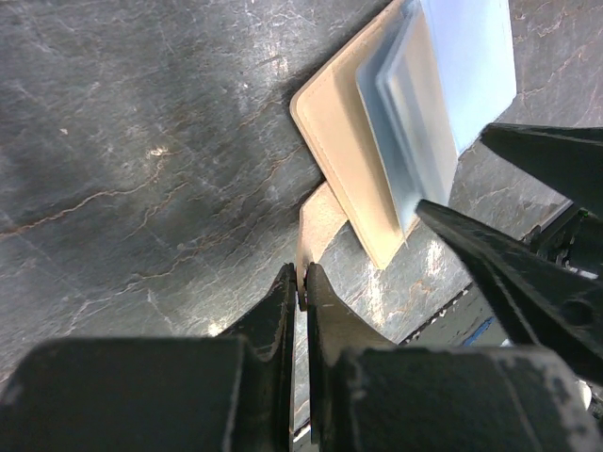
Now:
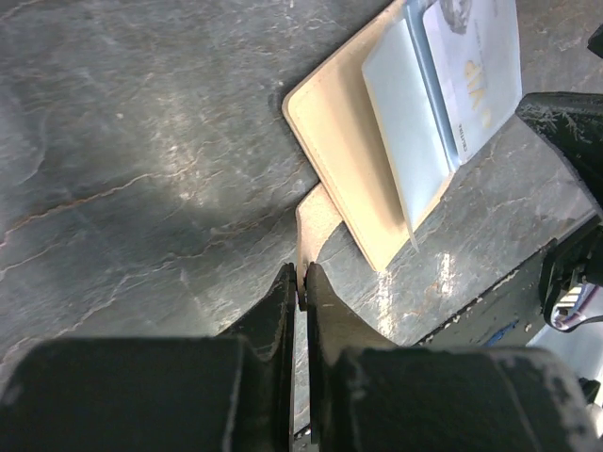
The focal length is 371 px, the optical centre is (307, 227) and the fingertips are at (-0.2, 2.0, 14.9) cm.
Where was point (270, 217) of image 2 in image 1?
[243, 227]
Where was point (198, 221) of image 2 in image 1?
[163, 238]
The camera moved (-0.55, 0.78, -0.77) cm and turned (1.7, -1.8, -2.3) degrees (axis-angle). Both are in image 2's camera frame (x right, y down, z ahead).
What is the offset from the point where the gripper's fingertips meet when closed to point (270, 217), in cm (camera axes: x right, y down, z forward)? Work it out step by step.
Same point in image 1: (243, 227)
Lens distortion: small
Corrected for the turn = (243, 227) rotated by (-1.7, 1.8, 2.3) degrees = (255, 236)
Disparity in y = 236 − 217 = 19 px
Pixels from centre = 236 − 227 = 9 px
Depth = (focal length × move down − pixels from centre × move ahead) ÷ disparity = (371 × 0.78 − 9 × (-0.77)) ÷ 19 = (289.38 − (-6.93)) ÷ 19 = 296.31 ÷ 19 = 15.6 cm
Right of the camera = (x − centre x) × depth ÷ focal length = (270 − 307) × 15.6 ÷ 371 = -1.6 cm
Down from the camera = (y − centre y) × depth ÷ focal length = (217 − 227) × 15.6 ÷ 371 = -0.4 cm
Offset = (right, down, depth) − fingertips = (-1.6, -0.4, 15.6) − (-0.2, 2.0, 14.9) = (-1.4, -2.4, 0.7) cm
Would the fingertips close on that exact spot? no
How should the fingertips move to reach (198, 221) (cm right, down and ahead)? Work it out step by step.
Same point in image 1: (163, 238)
Lens distortion: small
Corrected for the turn = (163, 238) rotated by (-1.7, 1.8, 2.3) degrees = (176, 243)
Disparity in x = 176 − 198 = -22 px
Pixels from centre = 176 − 307 = -131 px
Depth = (focal length × move right − pixels from centre × move ahead) ÷ disparity = (371 × (-0.55) − (-131) × (-0.77)) ÷ (-22) = (-204.05 − 100.87) ÷ (-22) = -304.92 ÷ (-22) = 13.9 cm
Right of the camera = (x − centre x) × depth ÷ focal length = (198 − 307) × 13.9 ÷ 371 = -4.1 cm
Down from the camera = (y − centre y) × depth ÷ focal length = (221 − 227) × 13.9 ÷ 371 = -0.2 cm
Offset = (right, down, depth) − fingertips = (-4.1, -0.2, 13.9) − (-0.2, 2.0, 14.9) = (-3.9, -2.2, -1.0) cm
Would the fingertips close on that exact spot? no
